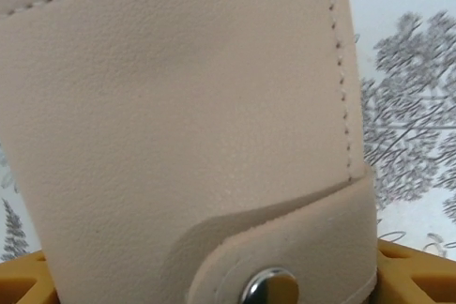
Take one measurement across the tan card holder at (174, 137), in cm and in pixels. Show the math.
Actual size ≈ 5.5 cm
Edges: (17, 180), (361, 129)
Size in pixels = √((361 − 17)² + (180 − 129)²) = 348 px
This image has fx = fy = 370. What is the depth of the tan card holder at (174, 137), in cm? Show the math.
Distance from the camera = focal length × actual size / size in pixels = 370 × 5.5 / 348 = 5.8 cm
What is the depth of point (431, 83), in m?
0.11
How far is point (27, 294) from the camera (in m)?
0.07
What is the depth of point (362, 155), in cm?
6.3
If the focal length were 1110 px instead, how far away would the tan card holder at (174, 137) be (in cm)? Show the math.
Distance from the camera = focal length × actual size / size in pixels = 1110 × 5.5 / 348 = 17.5 cm
